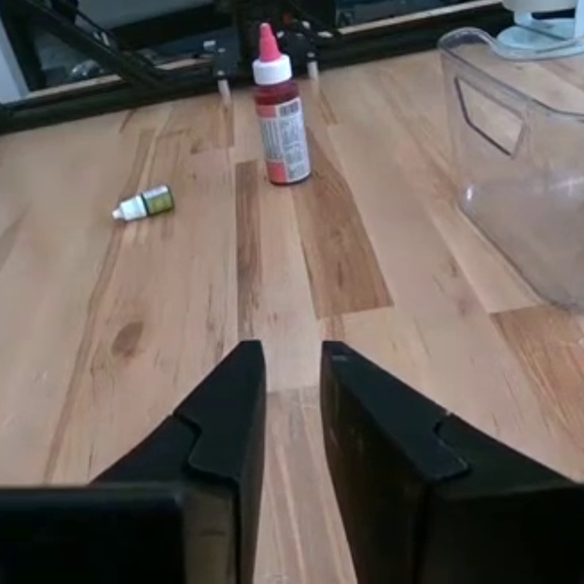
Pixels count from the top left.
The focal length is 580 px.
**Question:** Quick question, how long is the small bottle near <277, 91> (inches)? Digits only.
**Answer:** 4.7

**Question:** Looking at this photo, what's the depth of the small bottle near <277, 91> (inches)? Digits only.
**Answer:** 16.8

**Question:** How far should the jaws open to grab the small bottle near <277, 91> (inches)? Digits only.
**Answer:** 1.3

